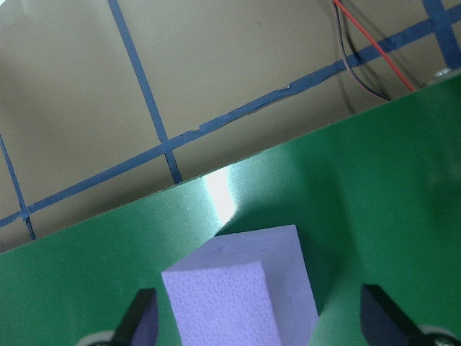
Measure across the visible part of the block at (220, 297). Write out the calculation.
True span ≈ 8.5 cm
Edges: (170, 305), (310, 283)
Span in the image = √((310 − 170)² + (305 − 283)²) = 142 px
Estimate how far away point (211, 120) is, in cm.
30.5
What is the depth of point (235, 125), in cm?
29.6
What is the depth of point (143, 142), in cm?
34.2
